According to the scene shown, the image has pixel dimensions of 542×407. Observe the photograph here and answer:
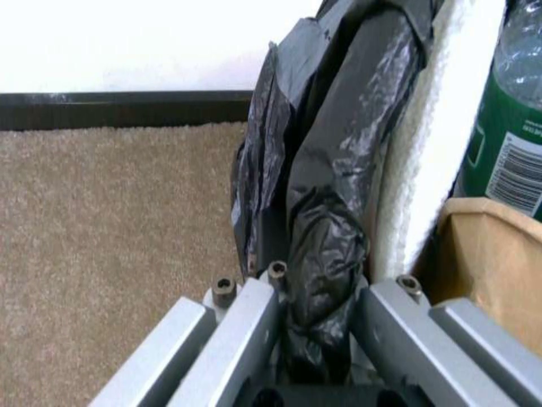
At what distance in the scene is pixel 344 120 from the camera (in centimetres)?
8.7

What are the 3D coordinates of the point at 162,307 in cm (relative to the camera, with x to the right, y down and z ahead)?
(-13.2, 9.6, 33.6)

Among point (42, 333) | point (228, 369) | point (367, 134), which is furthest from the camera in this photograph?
point (42, 333)

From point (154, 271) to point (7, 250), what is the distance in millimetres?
167

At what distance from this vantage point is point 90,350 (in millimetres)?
312

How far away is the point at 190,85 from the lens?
352mm

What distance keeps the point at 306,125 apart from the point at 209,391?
0.272ft

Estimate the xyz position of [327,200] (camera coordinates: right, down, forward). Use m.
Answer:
(0.018, -0.001, 0.087)

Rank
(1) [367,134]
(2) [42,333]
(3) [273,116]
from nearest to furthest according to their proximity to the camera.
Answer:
1. (1) [367,134]
2. (3) [273,116]
3. (2) [42,333]

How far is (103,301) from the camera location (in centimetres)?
32.5

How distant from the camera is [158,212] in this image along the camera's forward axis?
0.360 metres

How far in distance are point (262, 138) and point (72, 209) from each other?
32.0cm

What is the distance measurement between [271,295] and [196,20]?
0.260 metres

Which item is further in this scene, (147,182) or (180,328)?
(147,182)

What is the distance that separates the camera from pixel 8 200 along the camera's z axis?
0.328 m

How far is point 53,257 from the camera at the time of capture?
32.5cm

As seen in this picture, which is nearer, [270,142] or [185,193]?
[270,142]

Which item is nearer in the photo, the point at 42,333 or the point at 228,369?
the point at 228,369

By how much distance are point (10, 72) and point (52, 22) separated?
8.6cm

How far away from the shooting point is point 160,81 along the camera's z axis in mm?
339

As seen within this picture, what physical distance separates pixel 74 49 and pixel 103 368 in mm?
263

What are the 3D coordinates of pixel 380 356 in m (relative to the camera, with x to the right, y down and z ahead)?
(0.034, 0.035, 0.083)

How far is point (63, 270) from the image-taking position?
324mm
